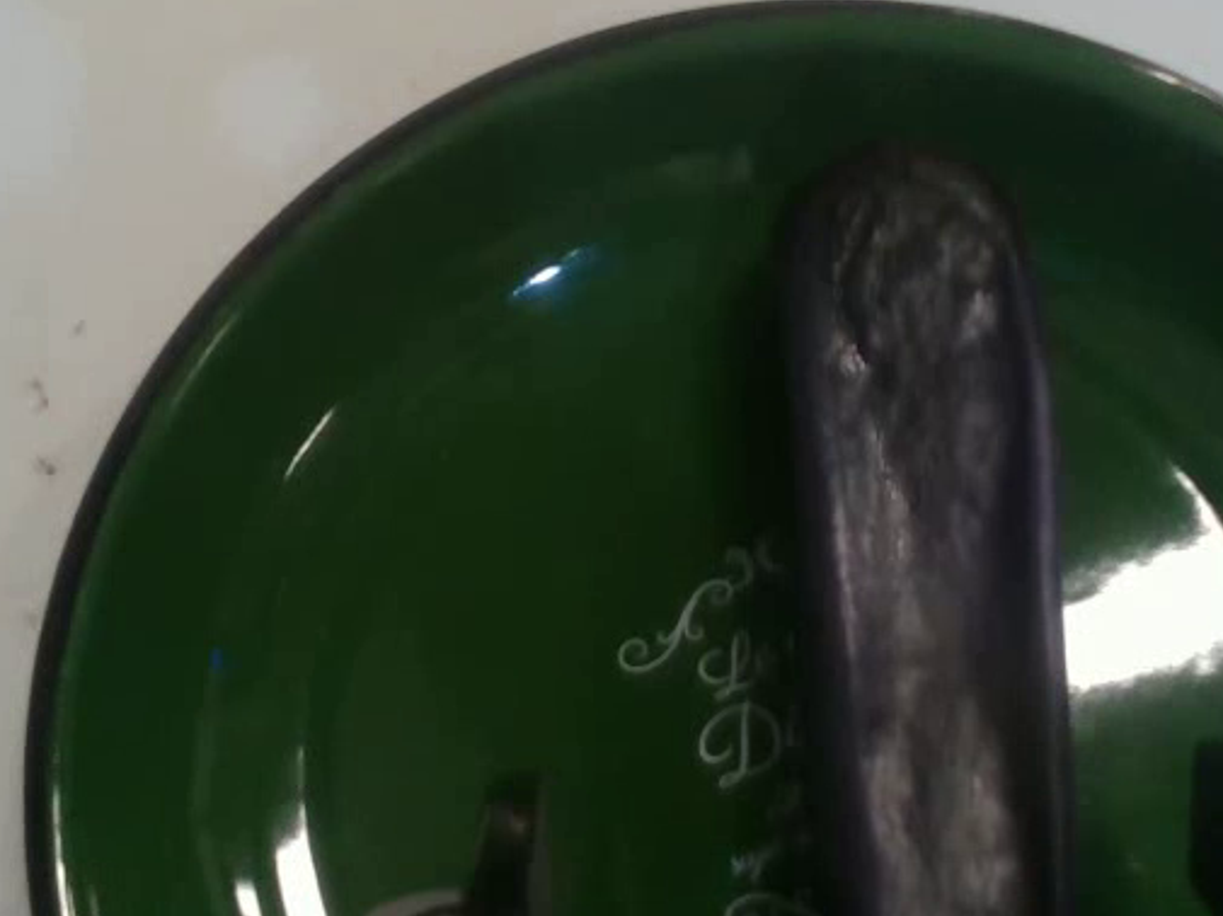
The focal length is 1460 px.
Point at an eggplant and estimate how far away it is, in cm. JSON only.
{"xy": [926, 599], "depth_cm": 20.5}
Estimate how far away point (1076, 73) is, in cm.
23.0
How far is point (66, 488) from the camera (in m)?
0.255
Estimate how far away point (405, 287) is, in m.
0.243
